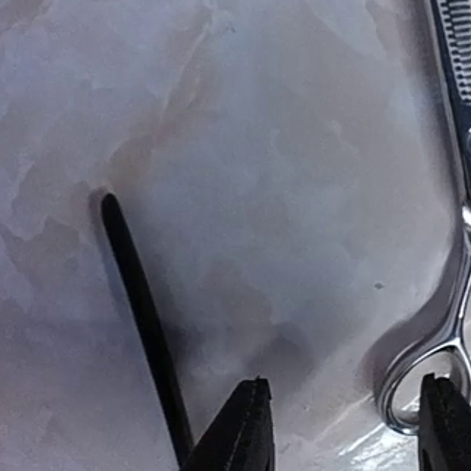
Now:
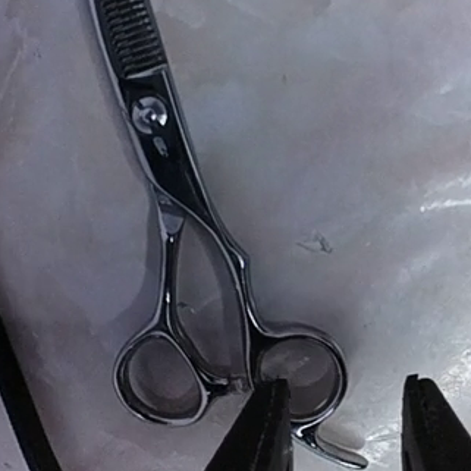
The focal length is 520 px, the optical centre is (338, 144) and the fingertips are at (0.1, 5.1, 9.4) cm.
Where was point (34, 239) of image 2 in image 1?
[213, 224]
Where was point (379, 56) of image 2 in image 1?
out of view
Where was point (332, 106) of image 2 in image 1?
out of view
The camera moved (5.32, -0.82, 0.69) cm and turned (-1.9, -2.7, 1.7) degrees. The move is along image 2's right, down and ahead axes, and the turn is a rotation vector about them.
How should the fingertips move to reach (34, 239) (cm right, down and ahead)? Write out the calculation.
Match in image 1: (213, 224)
Lens distortion: too large to triangulate
Estimated depth: about 11.3 cm
Right of the camera: about -7.6 cm
Down from the camera: about 2.4 cm
From the fingertips = (right, down, depth) - fingertips = (-7.6, 2.4, 11.3) - (0.1, 5.1, 9.4) = (-7.7, -2.7, 1.9) cm
Would closing now pinch that exact spot? no
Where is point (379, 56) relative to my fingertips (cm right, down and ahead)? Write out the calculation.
Match in image 1: out of view, so can't triangulate
Estimated depth: about 11.3 cm
Right of the camera = (x - centre x) * depth / focal length = (379 - 338) * 11.3 / 520 = 0.9 cm
Down from the camera = (y - centre y) * depth / focal length = (56 - 144) * 11.3 / 520 = -1.9 cm
From the fingertips = (right, down, depth) - fingertips = (0.9, -1.9, 11.3) - (0.1, 5.1, 9.4) = (0.8, -7.0, 1.9) cm
Would closing now pinch that exact spot? no
